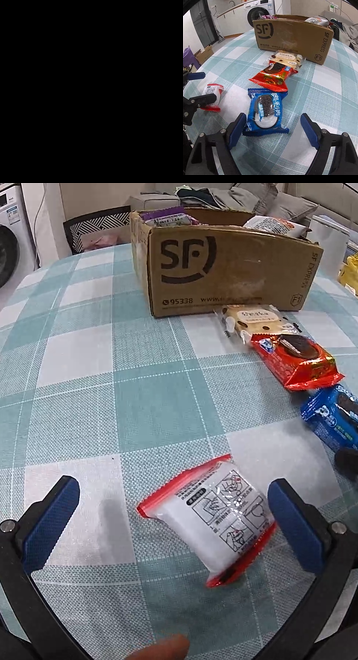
1. Which of the open SF cardboard box seen at (293, 37) or the red Oreo packet seen at (273, 78) is the shorter distance from the camera? Answer in JSON.
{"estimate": "red Oreo packet"}
2. Depth to the blue Oreo packet seen at (266, 107), please. I need it in cm. Answer in JSON.
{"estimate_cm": 10.6}
3. Estimate the camera's range to the cream packet seen at (286, 58). I need it in cm. Answer in JSON.
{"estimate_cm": 17.9}
4. Can you tell how far the point at (246, 145) is from the camera (cm)? Answer in JSON.
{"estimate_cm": 10.0}
5. Would you say the point at (324, 86) sits under 30 cm away from the camera? Answer in JSON.
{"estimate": true}
6. Estimate how far from the lens the point at (289, 52) is. I need it in cm. Answer in JSON.
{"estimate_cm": 19.4}
7. Out of the point at (222, 136) and the point at (240, 91), which one is the farther away? Answer in JSON.
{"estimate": "point at (240, 91)"}
8. How much farther into the scene does the point at (289, 104) lie than the point at (253, 127) (cm)? Answer in JSON.
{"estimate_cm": 3.9}
